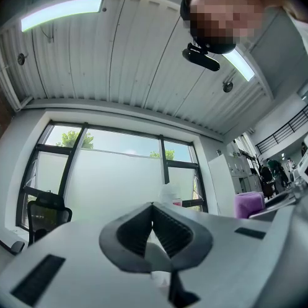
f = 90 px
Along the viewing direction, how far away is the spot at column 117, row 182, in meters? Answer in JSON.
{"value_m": 1.39}
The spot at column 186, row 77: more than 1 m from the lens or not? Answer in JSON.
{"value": true}
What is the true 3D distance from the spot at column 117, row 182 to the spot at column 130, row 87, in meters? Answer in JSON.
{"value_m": 1.63}
